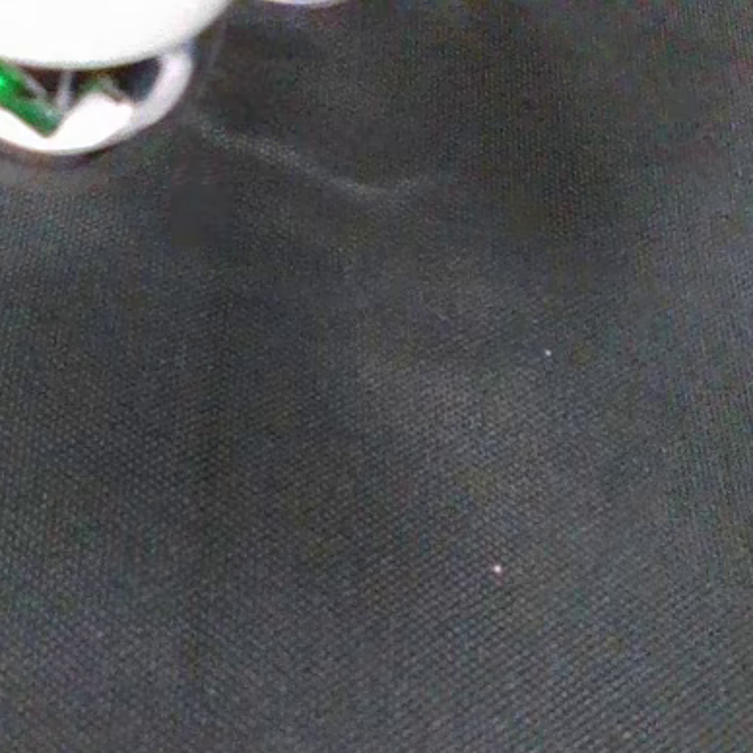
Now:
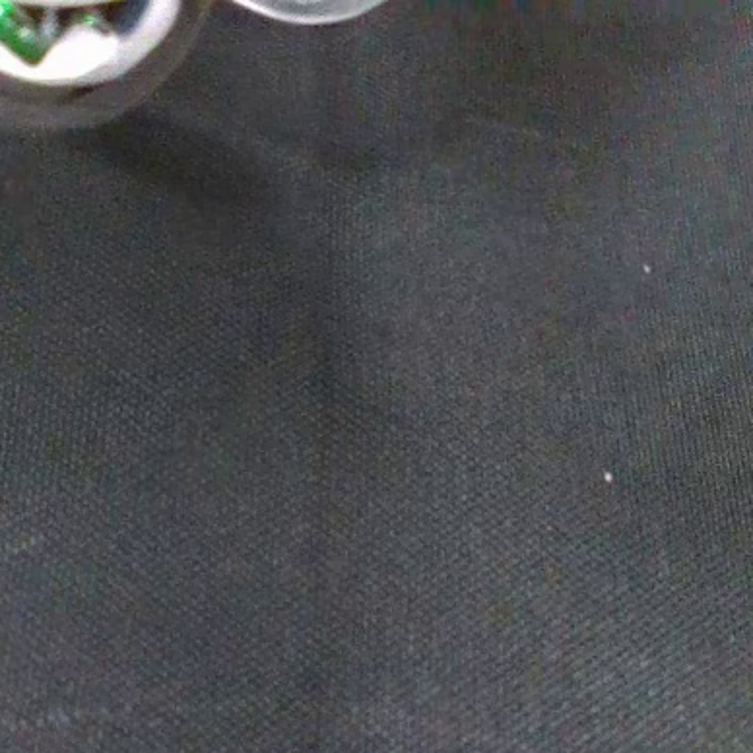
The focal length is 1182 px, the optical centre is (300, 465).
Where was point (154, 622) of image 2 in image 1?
[25, 731]
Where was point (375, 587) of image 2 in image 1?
[255, 689]
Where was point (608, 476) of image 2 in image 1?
[497, 567]
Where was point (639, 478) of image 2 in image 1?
[531, 569]
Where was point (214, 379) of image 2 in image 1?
[100, 479]
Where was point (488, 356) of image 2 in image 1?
[381, 446]
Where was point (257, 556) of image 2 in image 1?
[135, 660]
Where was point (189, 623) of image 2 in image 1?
[61, 732]
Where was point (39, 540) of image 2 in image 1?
out of view
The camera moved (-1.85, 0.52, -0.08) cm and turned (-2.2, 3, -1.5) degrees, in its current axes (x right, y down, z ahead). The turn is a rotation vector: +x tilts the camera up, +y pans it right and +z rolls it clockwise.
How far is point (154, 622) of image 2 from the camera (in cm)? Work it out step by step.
Match in image 1: (25, 731)
Lens distortion: small
Without the rotation = (25, 731) rotated by (2.2, -3, 1.5) degrees = (-45, 679)
Disparity in x = -45 - 154 = -199 px
Pixels from centre = -45 - 300 = -345 px
Depth = (focal length * move right - pixels from centre * move ahead) / disparity = (1182 * (-1.85) - (-345) * (-0.08)) / (-199) = (-2186.7 - 27.6) / (-199) = -2214.3 / (-199) = 11.1 cm
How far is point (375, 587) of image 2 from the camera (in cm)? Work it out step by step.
Match in image 1: (255, 689)
Lens distortion: small
Without the rotation = (255, 689) rotated by (2.2, -3, 1.5) degrees = (188, 641)
Disparity in x = 188 - 375 = -187 px
Pixels from centre = 188 - 300 = -112 px
Depth = (focal length * move right - pixels from centre * move ahead) / disparity = (1182 * (-1.85) - (-112) * (-0.08)) / (-187) = (-2186.7 - 8.96) / (-187) = -2195.66 / (-187) = 11.7 cm
